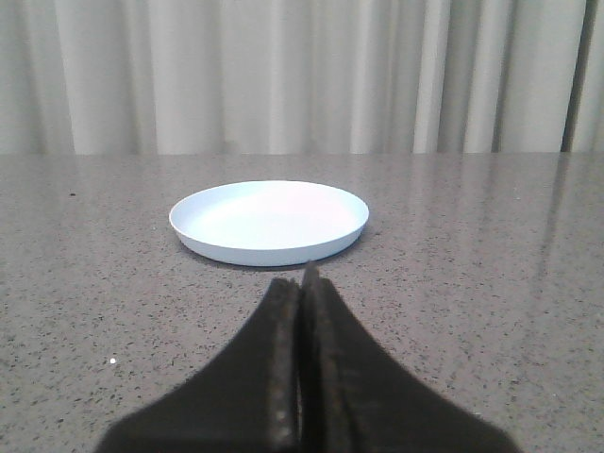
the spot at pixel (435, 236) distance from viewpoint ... 42.7 centimeters
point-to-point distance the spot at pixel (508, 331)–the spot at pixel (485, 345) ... 2.4 centimeters
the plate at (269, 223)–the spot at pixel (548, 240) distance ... 25.7 centimeters
